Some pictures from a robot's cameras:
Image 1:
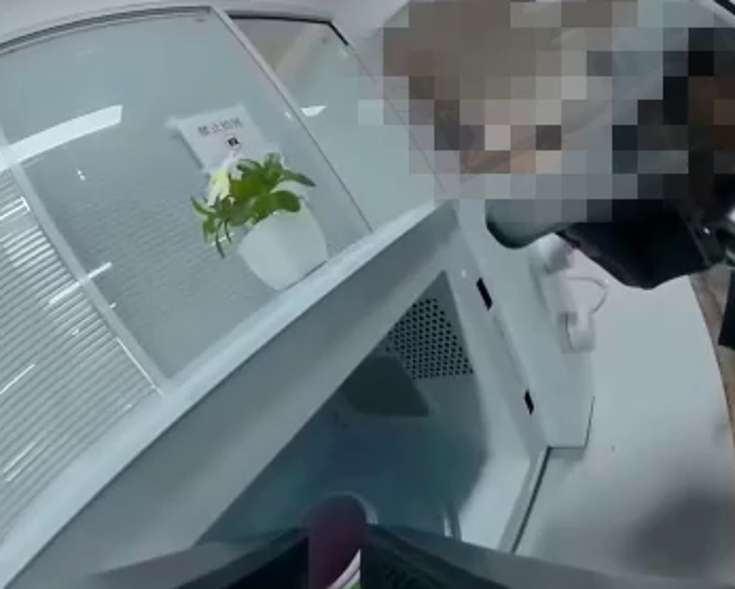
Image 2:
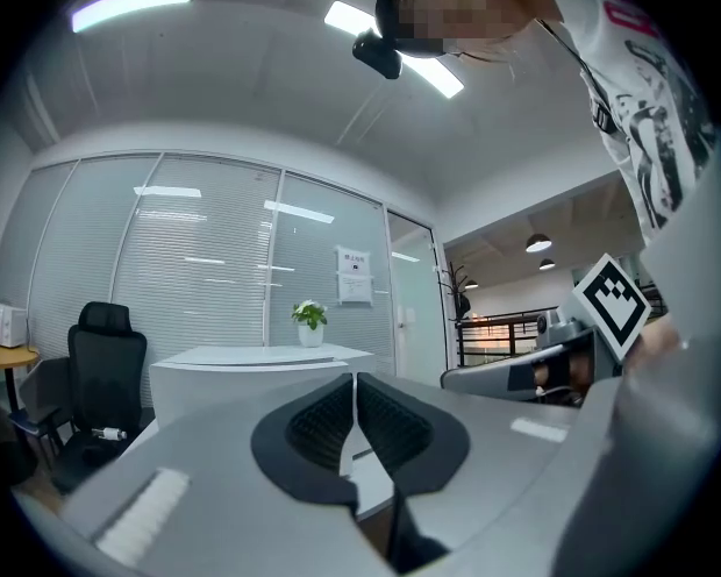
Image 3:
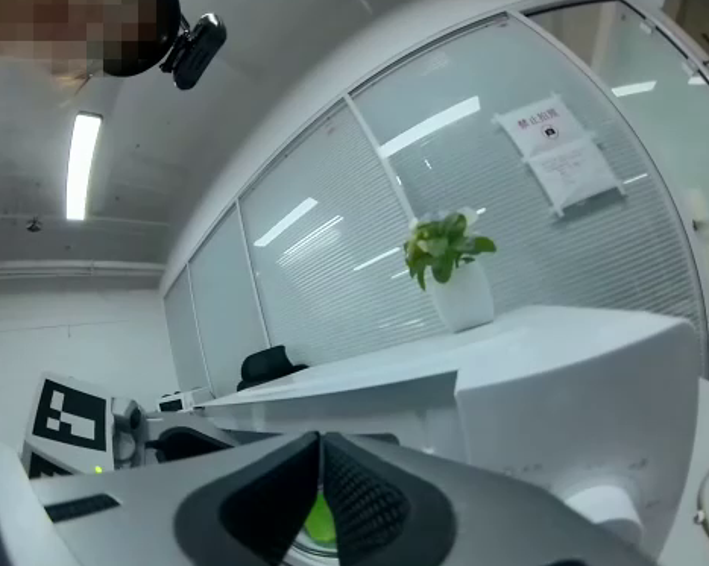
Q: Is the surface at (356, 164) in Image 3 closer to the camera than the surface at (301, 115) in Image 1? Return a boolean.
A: True
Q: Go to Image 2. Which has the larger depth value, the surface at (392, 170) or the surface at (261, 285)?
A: surface at (392, 170)
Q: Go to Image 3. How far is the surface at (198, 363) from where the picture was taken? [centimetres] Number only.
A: 195
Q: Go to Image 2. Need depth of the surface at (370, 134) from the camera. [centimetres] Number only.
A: 184
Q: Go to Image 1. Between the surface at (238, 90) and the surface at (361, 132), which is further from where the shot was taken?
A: surface at (361, 132)
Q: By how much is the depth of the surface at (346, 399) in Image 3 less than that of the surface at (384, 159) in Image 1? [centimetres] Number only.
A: 170
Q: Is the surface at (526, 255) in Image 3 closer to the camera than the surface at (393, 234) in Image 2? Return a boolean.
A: True
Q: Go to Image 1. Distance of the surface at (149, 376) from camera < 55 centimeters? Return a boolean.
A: False
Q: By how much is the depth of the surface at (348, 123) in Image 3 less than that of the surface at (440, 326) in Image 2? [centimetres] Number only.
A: 89
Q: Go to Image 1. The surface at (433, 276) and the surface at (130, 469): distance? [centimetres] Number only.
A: 17
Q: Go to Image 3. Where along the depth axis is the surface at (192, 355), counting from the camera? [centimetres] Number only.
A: 203
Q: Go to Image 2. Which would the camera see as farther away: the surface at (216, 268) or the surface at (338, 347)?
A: surface at (216, 268)
